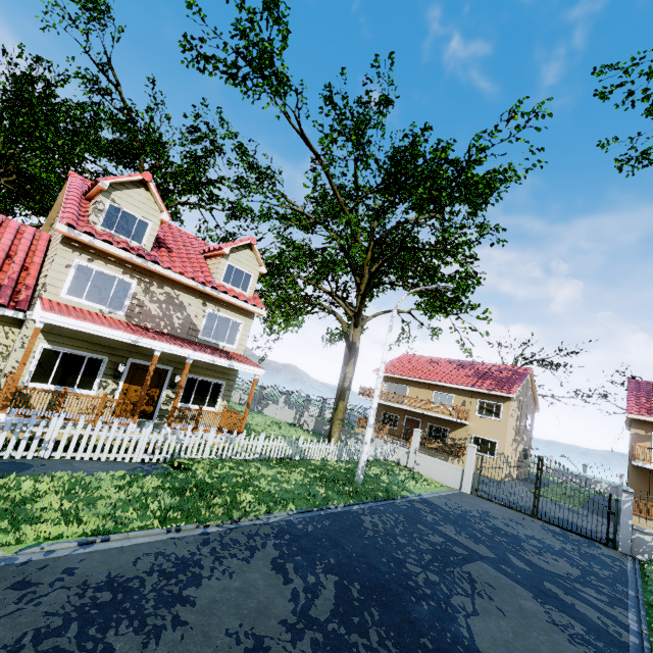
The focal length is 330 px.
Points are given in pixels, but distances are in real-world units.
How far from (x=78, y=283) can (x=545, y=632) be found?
1559 cm

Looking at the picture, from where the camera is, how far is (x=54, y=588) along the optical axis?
14.5 ft

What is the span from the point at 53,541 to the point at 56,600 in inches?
59.9

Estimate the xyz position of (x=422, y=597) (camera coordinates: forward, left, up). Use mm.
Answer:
(6387, -1886, -5299)

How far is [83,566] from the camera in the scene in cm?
496

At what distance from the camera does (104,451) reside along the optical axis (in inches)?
358

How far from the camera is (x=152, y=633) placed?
13.4 feet

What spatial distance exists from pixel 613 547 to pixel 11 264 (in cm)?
2566

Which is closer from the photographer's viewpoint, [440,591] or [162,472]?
[440,591]

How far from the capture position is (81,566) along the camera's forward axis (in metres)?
4.95

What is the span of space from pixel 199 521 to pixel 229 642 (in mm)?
3252

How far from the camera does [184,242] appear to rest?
53.7ft

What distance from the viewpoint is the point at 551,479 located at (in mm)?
36062

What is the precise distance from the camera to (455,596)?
6727mm

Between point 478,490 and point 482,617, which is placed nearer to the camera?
point 482,617

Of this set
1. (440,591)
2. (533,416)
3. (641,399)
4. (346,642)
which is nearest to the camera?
(346,642)

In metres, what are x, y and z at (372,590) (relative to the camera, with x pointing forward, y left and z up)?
(6.21, -0.88, -5.02)

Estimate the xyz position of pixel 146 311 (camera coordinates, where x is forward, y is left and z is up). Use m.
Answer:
(12.87, 7.10, 0.58)

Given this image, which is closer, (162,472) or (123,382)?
(162,472)

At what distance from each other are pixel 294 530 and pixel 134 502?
3.70 metres

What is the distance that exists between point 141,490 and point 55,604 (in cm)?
367

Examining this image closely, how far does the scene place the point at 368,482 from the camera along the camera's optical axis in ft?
45.5

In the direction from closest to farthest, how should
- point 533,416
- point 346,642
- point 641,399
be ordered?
point 346,642 < point 641,399 < point 533,416
